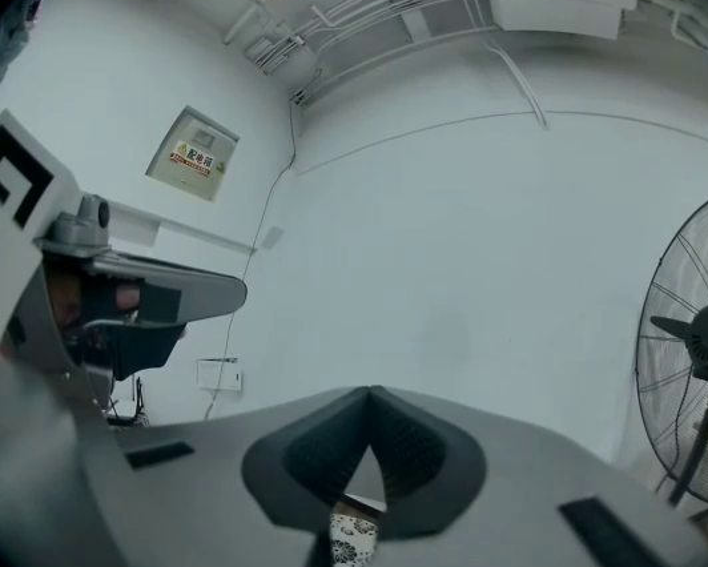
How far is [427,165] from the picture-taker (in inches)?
36.42

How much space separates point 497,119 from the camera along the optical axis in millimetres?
742

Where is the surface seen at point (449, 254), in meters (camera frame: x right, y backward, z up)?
(0.402, -0.795, 0.123)

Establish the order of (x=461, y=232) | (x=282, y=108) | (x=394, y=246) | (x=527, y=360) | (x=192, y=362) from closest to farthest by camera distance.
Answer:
1. (x=527, y=360)
2. (x=461, y=232)
3. (x=394, y=246)
4. (x=192, y=362)
5. (x=282, y=108)

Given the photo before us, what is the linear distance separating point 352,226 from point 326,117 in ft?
4.313

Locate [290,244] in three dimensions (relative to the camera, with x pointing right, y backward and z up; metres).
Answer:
(-0.453, -1.402, 0.281)

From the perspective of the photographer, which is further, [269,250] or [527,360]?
[269,250]

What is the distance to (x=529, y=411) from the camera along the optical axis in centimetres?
50.5

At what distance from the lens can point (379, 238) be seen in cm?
100.0

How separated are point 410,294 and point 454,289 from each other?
19.0 centimetres

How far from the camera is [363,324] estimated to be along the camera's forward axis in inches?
37.69

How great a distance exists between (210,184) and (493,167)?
5.473ft

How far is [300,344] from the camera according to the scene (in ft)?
3.835

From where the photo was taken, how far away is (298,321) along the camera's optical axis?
1210mm

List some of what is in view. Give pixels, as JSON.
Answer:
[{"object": "cushion", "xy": [350, 549]}]

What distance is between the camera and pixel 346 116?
1406 millimetres

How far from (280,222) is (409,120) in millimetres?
1150

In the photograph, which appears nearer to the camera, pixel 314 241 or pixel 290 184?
pixel 314 241
